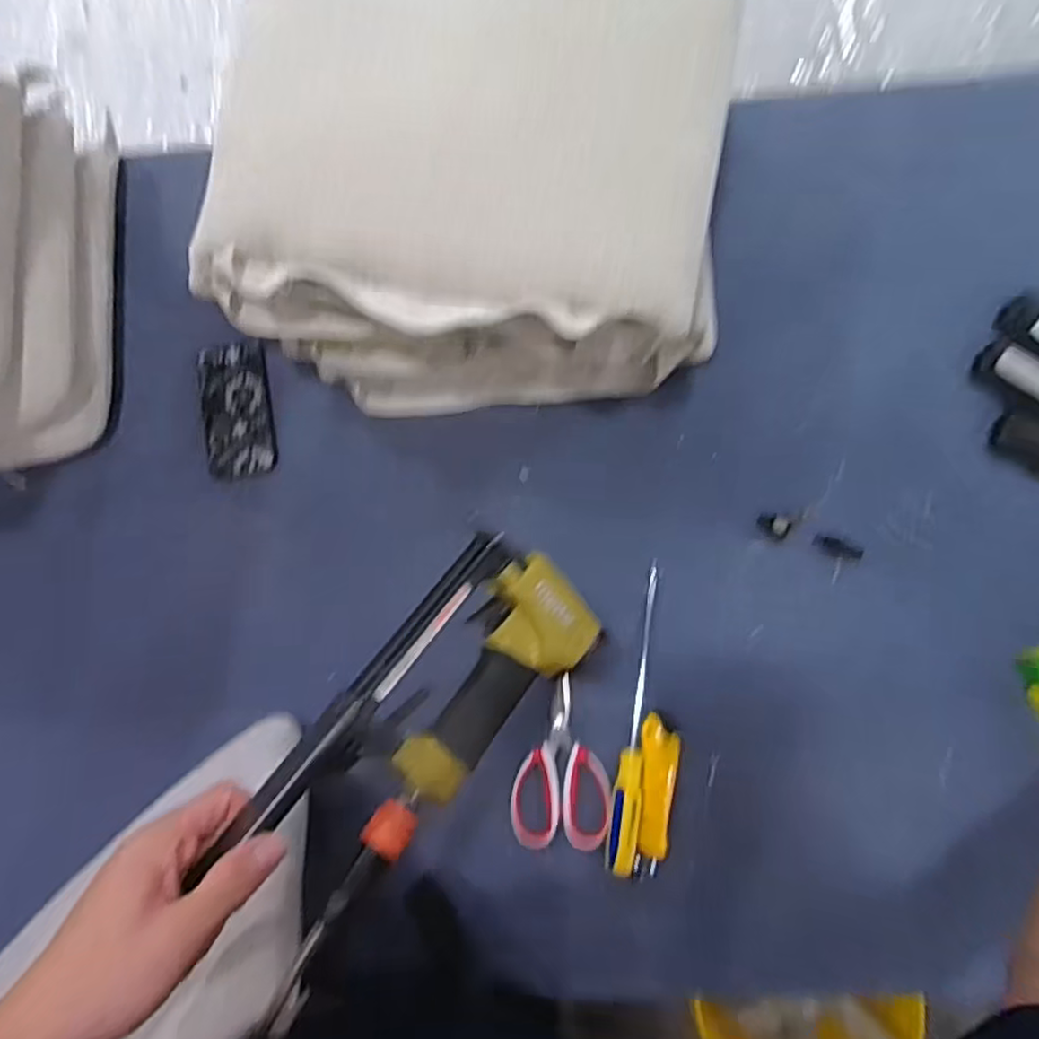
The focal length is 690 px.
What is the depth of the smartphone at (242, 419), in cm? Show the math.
Edges: (227, 343), (245, 479)
Actual span across the view ≈ 16.0 cm
Span in the image = √((245 − 227)² + (479 − 343)²) = 137 px
Distance from the camera = focal length × actual span ÷ span in the image = 690 × 16.0 ÷ 137 = 80.6 cm
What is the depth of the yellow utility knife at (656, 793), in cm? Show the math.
Edges: (657, 713), (653, 874)
Actual span across the view ≈ 16.2 cm
Span in the image = √((657 − 653)² + (874 − 713)²) = 161 px
Distance from the camera = focal length × actual span ÷ span in the image = 690 × 16.2 ÷ 161 = 69.4 cm
